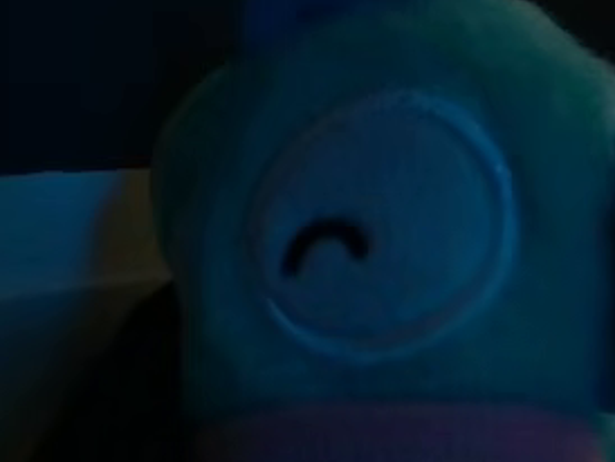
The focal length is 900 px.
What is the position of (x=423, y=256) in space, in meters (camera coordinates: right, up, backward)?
(0.009, -0.002, -0.072)

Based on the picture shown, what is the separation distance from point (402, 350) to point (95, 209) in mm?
65

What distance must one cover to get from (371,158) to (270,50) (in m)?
0.02

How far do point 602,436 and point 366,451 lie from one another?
20 millimetres

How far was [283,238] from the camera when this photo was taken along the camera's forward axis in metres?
0.07

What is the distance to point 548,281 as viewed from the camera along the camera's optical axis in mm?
73

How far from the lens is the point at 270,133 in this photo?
7.8cm

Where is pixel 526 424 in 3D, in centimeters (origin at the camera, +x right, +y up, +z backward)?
(1.7, -1.5, -7.0)

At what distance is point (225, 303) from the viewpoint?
0.247 ft

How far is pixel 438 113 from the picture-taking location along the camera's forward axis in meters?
0.07

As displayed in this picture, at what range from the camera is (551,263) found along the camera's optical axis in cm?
7.3

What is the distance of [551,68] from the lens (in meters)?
0.08

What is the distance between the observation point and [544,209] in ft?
0.24

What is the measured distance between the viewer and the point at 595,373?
0.239 ft

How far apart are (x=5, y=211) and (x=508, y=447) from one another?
7.5 cm

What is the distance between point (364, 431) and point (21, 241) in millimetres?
66

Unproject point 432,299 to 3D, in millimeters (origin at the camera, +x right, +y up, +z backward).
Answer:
(10, -5, -72)
